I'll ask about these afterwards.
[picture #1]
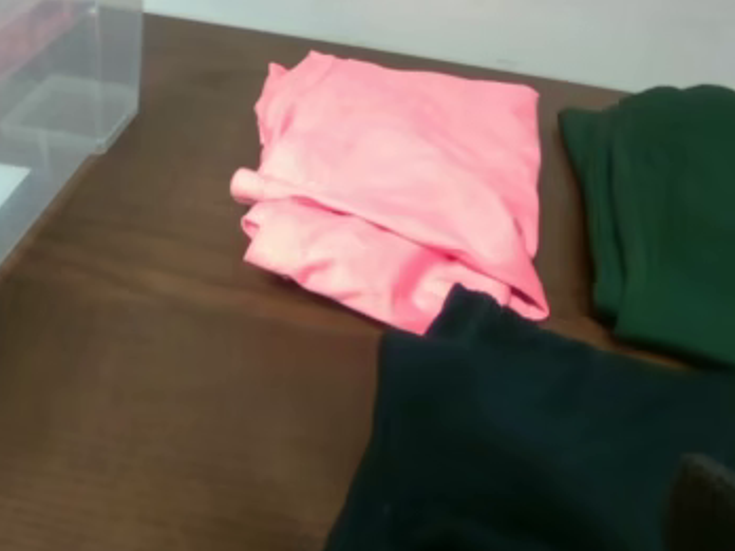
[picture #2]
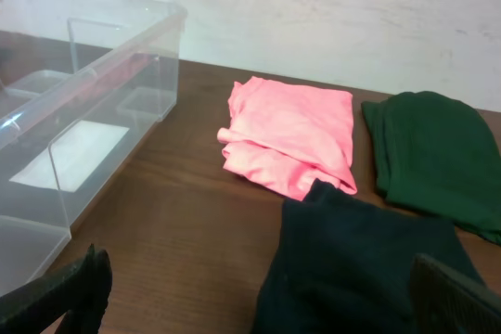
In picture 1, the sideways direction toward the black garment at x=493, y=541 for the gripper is right.
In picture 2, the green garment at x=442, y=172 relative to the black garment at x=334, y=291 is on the right.
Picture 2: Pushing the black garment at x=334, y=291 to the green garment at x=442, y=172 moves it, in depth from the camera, farther
